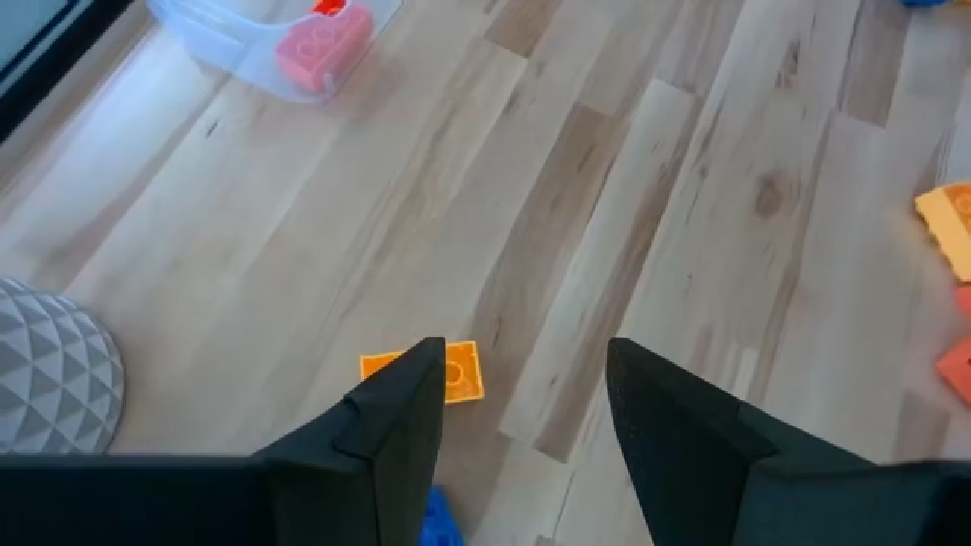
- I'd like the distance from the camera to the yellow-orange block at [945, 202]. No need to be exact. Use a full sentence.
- The yellow-orange block at [945, 202] appears at a camera distance of 33 centimeters.
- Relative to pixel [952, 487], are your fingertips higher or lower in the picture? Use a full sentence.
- The fingertips are higher in the picture.
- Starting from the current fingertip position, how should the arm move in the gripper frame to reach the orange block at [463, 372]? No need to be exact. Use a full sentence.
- In the tool frame, the orange block at [463, 372] is offset from the fingertips by 2 centimeters left, 8 centimeters down and 14 centimeters forward.
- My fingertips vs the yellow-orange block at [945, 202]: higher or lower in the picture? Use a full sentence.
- In the picture, the fingertips appear lower than the yellow-orange block at [945, 202].
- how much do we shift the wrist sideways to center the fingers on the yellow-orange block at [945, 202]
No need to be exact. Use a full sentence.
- The arm's lateral step to align the jaws with the yellow-orange block at [945, 202] is 30 centimeters right.
